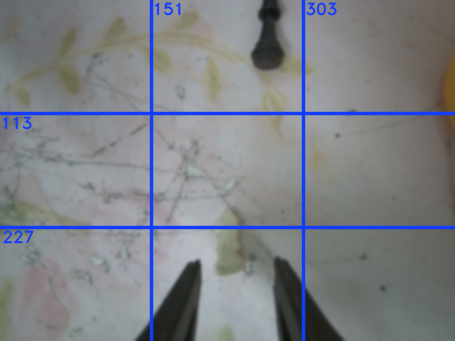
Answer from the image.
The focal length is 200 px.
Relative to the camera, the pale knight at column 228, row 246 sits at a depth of 11.5 centimeters.
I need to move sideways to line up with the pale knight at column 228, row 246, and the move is 0.4 centimeters left.
